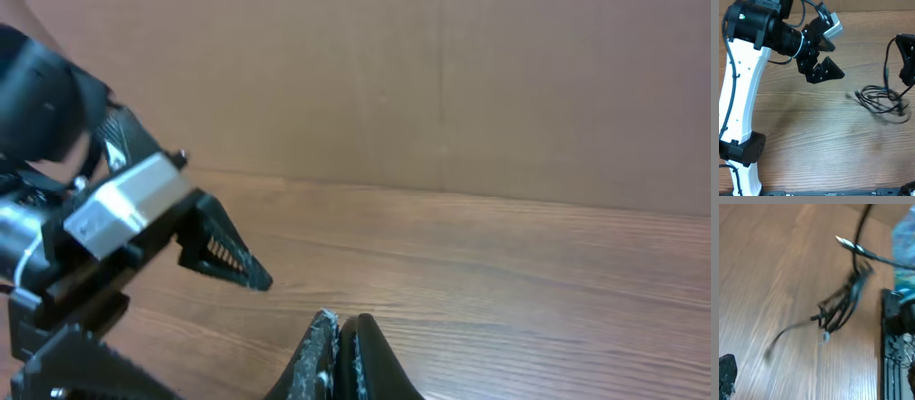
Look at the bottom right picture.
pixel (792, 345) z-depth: 18.1 inches
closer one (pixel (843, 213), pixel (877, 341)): pixel (877, 341)
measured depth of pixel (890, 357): 19.8 inches
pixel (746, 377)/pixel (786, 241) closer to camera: pixel (746, 377)
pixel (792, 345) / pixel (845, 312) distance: 7.6 inches
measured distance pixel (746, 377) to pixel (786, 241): 16.8 inches
